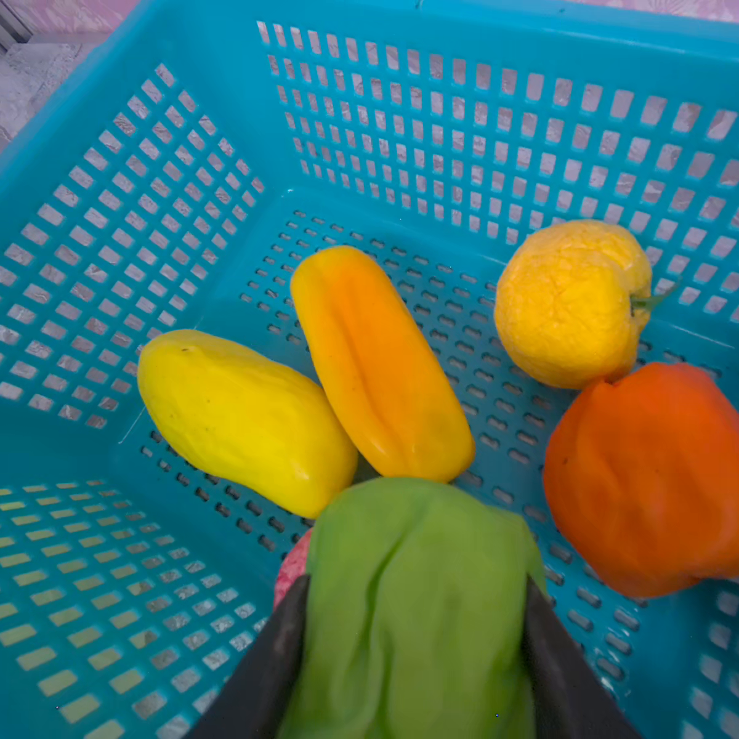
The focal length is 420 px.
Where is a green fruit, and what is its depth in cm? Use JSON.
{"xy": [414, 614], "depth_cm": 7.5}
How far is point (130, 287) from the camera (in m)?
0.218
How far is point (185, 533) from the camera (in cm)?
20.5
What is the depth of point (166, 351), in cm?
18.8
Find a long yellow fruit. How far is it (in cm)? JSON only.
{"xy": [247, 423], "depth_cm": 17.1}
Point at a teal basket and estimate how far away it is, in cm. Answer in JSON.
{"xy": [645, 44], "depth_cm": 13.0}
